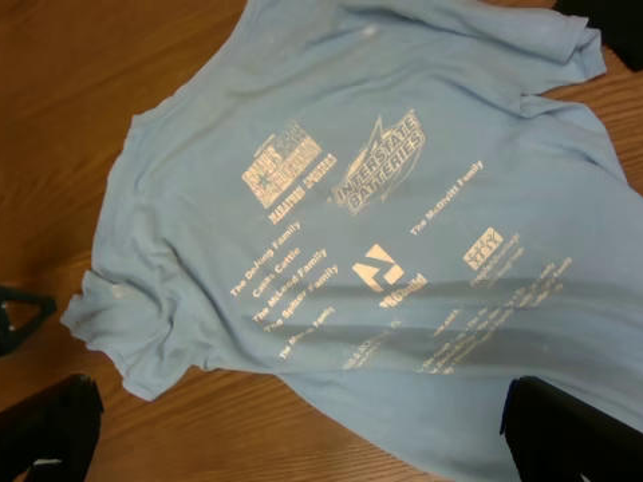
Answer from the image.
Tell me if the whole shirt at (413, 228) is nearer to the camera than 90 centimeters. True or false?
True.
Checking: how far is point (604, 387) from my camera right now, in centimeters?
39.6 centimeters.
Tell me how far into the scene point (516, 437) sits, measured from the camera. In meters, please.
0.093 meters.
